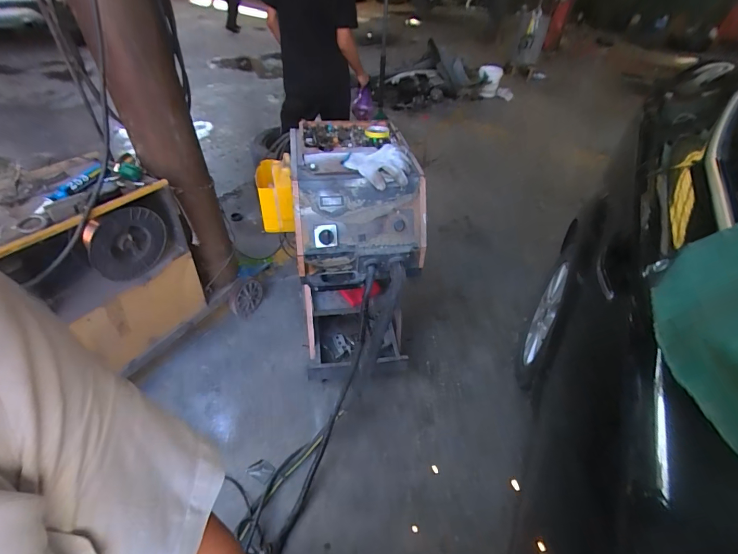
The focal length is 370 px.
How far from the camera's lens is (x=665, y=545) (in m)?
0.731

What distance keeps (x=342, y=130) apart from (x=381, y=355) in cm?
83.0

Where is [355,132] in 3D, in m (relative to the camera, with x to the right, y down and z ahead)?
(-0.044, -0.477, 1.222)

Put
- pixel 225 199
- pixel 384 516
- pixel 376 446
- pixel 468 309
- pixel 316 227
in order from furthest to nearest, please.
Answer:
1. pixel 225 199
2. pixel 468 309
3. pixel 376 446
4. pixel 384 516
5. pixel 316 227

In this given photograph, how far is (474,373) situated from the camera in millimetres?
1566

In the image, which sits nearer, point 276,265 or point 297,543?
point 297,543

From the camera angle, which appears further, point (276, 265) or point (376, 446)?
point (276, 265)

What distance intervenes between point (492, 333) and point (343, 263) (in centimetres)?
95.1

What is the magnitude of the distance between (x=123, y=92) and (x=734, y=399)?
4.713 ft

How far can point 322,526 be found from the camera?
1137 mm

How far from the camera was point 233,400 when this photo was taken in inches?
58.93

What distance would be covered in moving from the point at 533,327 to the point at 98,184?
5.323 ft

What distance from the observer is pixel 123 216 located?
114.1 cm

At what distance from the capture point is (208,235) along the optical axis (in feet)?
4.784

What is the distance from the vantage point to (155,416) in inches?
9.83

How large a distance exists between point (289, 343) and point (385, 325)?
64.3 centimetres

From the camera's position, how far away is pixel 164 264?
4.421 feet

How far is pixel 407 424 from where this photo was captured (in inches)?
55.14

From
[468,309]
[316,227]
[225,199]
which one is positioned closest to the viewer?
[316,227]

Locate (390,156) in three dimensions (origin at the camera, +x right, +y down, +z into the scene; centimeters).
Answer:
(5.8, -32.4, 99.6)

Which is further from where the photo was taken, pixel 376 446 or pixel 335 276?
pixel 376 446

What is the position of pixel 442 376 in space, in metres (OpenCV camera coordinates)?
(0.308, 0.419, 1.557)

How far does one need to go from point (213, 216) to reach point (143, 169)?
0.919 ft
